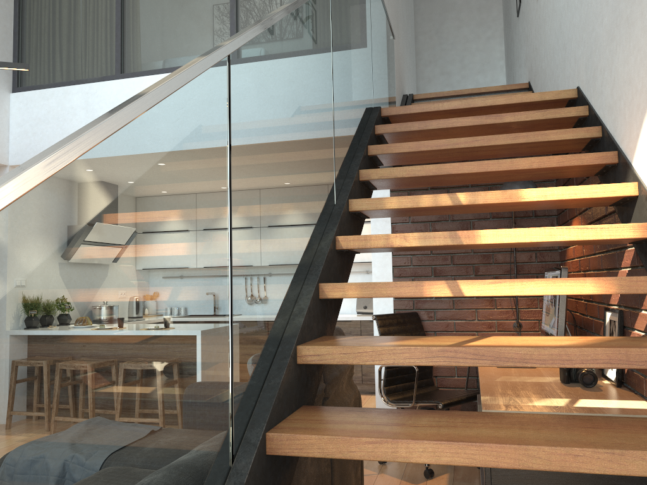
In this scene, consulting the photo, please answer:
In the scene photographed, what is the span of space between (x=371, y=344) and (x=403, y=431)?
0.31 meters

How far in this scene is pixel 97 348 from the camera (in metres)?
0.81

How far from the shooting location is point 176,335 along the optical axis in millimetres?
1023

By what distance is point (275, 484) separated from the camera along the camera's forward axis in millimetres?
1362

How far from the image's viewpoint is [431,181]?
8.73 feet

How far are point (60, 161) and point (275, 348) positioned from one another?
914 mm

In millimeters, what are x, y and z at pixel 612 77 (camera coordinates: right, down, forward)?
(1233, -702, 2390)

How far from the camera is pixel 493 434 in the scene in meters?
1.26

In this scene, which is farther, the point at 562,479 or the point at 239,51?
the point at 562,479

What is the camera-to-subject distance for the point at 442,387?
4.18 m

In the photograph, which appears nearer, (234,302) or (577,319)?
(234,302)

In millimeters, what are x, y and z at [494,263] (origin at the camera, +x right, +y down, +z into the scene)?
(1265, 157, 4148)

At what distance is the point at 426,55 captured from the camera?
27.9 ft

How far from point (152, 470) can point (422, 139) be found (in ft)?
8.73

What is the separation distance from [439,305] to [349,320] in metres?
2.12

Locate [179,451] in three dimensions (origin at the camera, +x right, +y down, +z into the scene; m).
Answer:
(-0.26, 0.38, 1.02)

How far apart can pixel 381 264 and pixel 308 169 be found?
8.25ft

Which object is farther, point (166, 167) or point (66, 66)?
point (66, 66)

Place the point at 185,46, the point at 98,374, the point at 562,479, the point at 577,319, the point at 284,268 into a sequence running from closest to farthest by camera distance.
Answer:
the point at 98,374 < the point at 284,268 < the point at 562,479 < the point at 577,319 < the point at 185,46

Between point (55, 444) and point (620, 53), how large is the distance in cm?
240

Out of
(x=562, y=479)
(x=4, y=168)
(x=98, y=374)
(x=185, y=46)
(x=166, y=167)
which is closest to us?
(x=98, y=374)

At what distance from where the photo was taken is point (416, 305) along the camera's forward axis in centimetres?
426

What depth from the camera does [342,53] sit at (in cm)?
256
